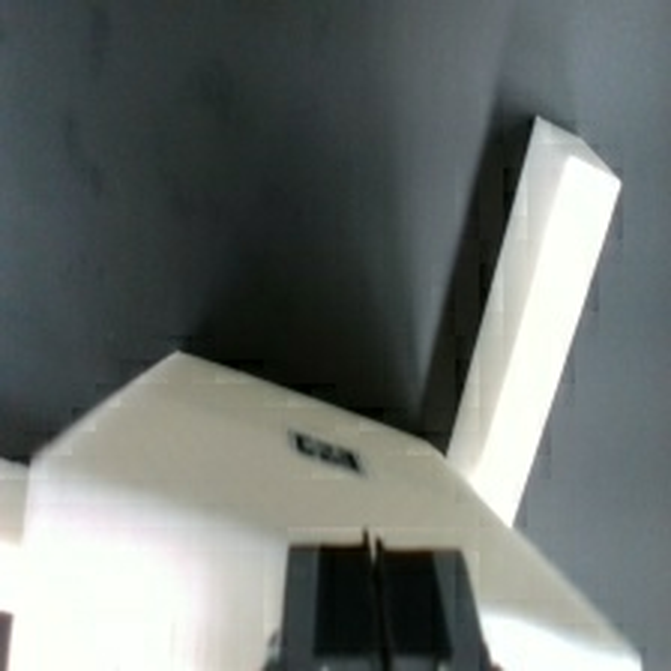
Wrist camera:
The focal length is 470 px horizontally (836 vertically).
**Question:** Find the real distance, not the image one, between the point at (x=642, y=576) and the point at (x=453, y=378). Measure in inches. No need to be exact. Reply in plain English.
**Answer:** Around 5in.

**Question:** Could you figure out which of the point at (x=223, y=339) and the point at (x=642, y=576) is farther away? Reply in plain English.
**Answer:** It's the point at (x=642, y=576).

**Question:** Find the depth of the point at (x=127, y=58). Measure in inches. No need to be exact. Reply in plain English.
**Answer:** 7in, roughly.

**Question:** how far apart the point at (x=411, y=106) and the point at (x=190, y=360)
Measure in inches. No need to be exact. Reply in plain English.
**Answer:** Around 4in.

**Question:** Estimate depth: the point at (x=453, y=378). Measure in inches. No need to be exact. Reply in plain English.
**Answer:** Roughly 9in.

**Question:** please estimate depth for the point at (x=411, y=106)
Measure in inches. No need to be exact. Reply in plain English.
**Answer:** Estimated at 7in.

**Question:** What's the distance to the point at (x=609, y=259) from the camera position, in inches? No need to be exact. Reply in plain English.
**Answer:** The camera is 8in from the point at (x=609, y=259).

